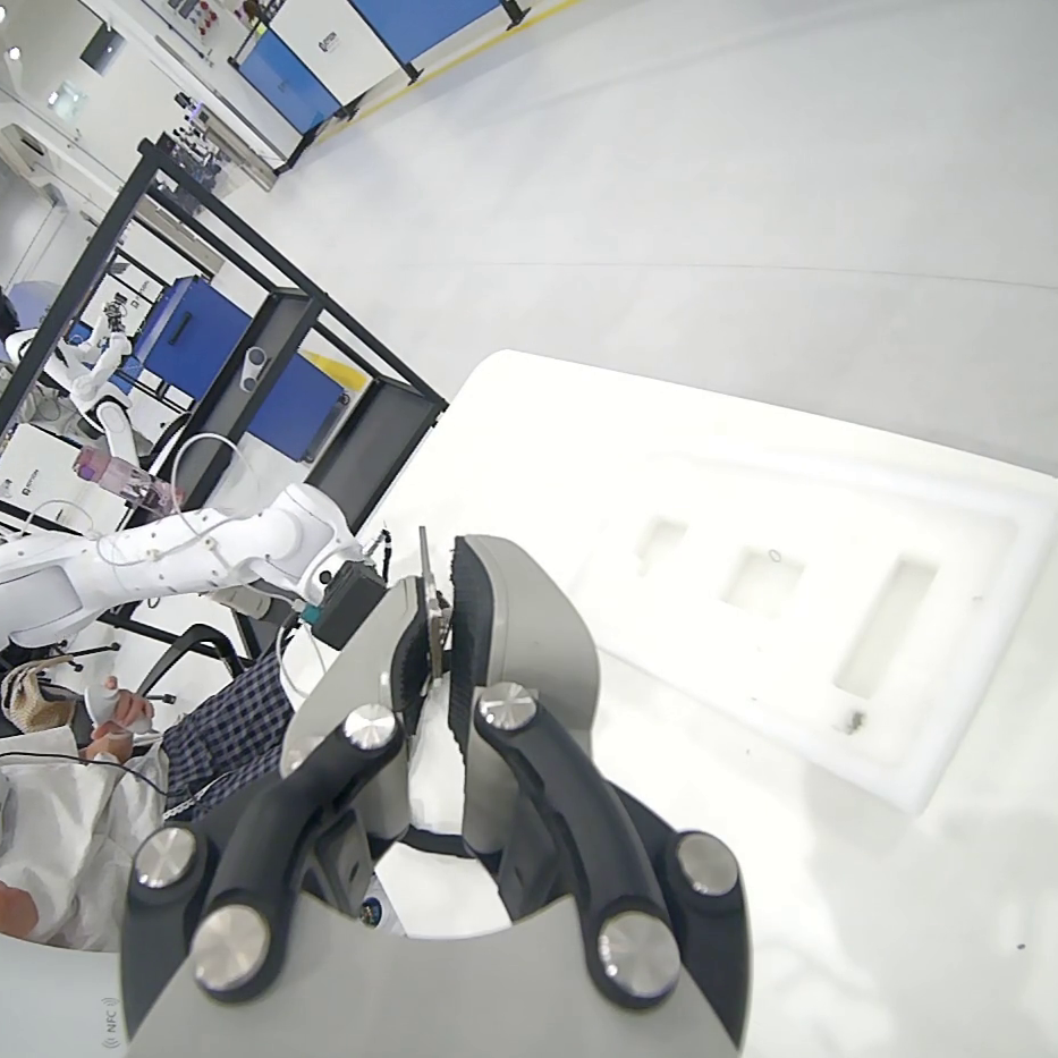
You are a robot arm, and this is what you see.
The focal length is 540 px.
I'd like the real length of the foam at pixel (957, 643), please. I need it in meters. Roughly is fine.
0.32 m.
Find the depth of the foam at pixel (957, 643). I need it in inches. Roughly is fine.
12 in.
